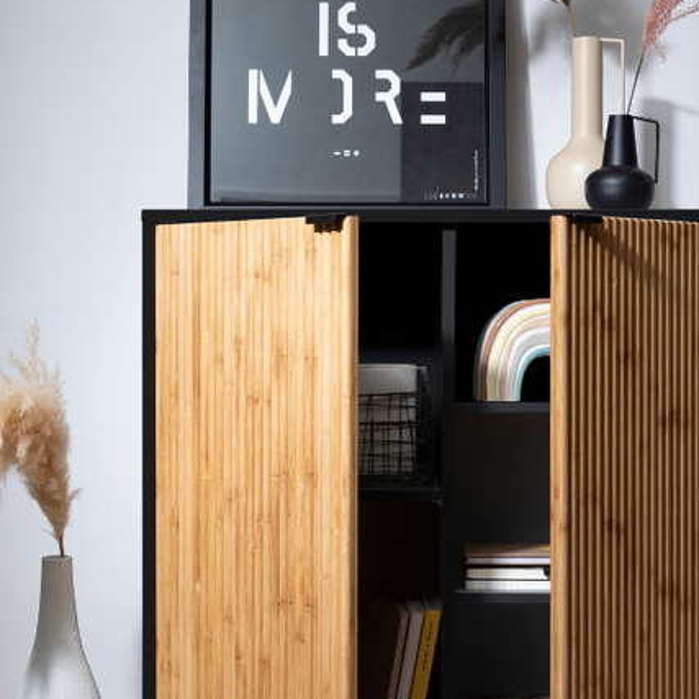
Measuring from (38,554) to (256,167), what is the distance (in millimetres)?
894

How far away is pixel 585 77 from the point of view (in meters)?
2.27

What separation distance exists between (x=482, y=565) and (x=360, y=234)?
24.1 inches

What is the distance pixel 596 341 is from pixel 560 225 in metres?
0.19

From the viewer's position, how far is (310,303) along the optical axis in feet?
6.19

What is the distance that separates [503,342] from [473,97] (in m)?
0.61

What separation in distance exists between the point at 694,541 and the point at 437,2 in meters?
1.16

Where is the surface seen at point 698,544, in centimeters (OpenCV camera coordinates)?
(58, 32, 198)

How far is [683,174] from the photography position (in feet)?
8.02

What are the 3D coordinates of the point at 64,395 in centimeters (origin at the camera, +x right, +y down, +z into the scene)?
(-58, 9, 243)

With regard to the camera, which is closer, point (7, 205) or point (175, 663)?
point (175, 663)

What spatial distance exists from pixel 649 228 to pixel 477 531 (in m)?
0.77

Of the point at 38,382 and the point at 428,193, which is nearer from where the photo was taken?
the point at 38,382

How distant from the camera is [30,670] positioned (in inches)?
79.4

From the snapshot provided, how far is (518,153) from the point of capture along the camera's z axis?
2430 mm

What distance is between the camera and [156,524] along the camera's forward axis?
2.02m

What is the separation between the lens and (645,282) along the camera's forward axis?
6.37ft

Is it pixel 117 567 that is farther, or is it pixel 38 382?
pixel 117 567

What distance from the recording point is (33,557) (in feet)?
7.92

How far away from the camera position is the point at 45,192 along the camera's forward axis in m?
2.44

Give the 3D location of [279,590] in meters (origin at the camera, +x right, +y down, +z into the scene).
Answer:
(-0.11, 0.38, 1.89)
